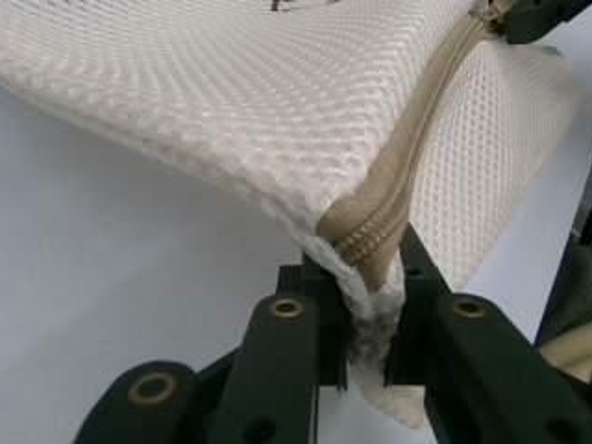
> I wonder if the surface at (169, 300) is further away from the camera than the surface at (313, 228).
Yep
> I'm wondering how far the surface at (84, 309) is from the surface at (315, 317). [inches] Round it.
3 inches
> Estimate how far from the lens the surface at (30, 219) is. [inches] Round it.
5 inches
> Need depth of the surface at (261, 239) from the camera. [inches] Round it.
5 inches
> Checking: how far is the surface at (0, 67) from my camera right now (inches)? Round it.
4 inches
